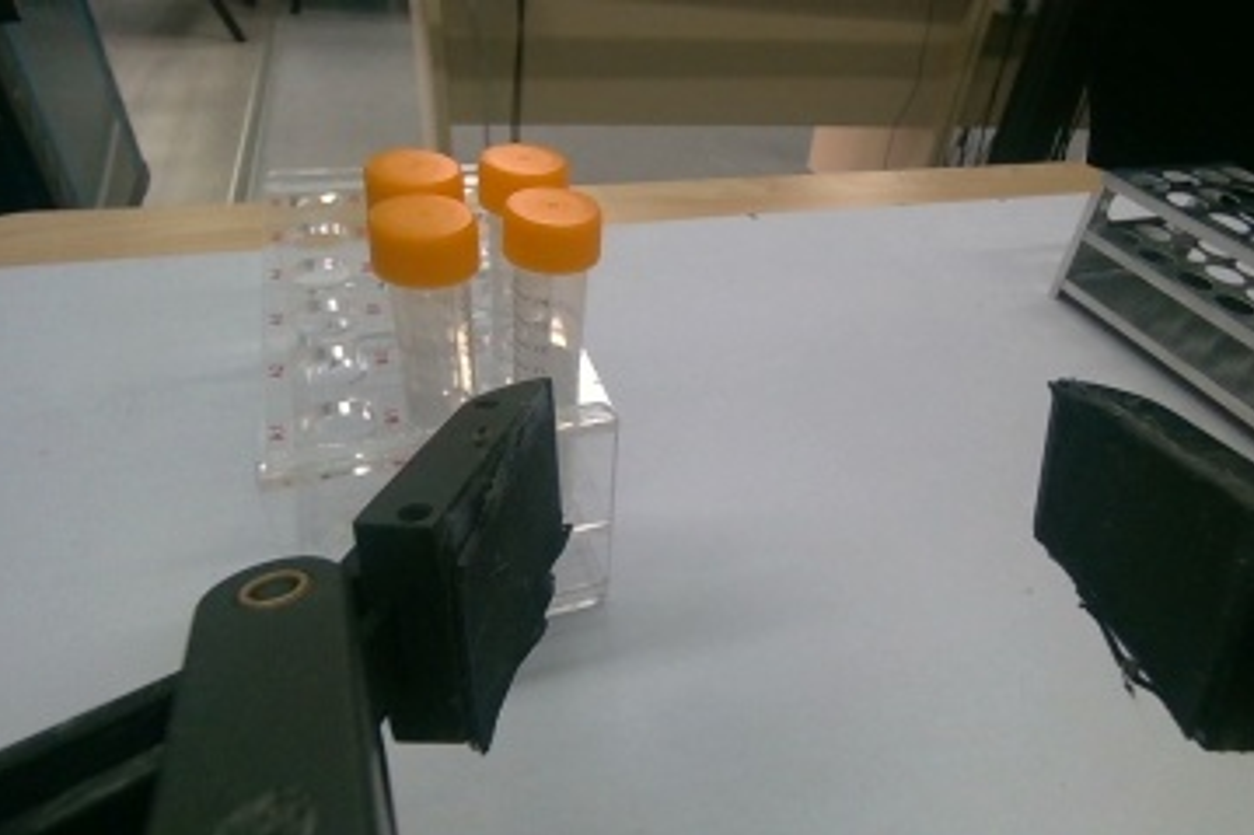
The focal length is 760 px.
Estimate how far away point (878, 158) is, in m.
1.842
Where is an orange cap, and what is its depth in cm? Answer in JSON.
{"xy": [420, 225], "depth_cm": 14.7}
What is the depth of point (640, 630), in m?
0.222
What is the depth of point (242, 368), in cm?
29.0
